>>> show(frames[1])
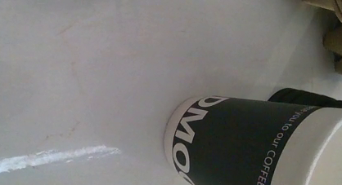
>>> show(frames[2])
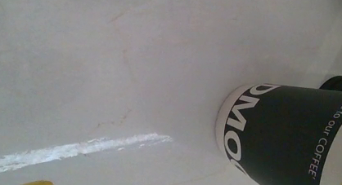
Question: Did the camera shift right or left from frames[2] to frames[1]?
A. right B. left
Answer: A

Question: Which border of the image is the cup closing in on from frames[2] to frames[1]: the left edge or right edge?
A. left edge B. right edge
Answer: A

